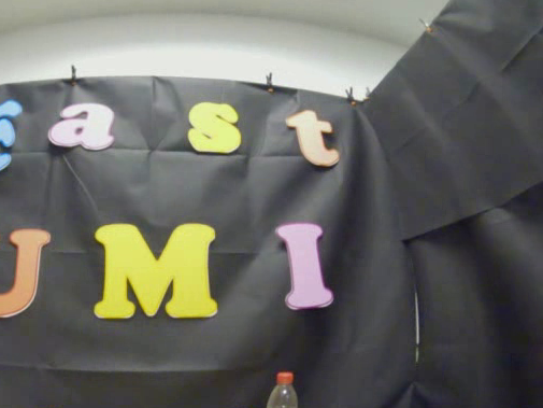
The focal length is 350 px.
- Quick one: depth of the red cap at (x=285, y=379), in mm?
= 601
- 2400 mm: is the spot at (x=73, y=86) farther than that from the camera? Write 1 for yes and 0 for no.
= 0
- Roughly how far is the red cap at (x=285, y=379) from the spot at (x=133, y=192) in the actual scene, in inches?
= 30.3
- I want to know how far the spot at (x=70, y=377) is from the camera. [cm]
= 70.2
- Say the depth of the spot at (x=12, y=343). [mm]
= 676
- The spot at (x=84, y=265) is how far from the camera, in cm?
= 87.6
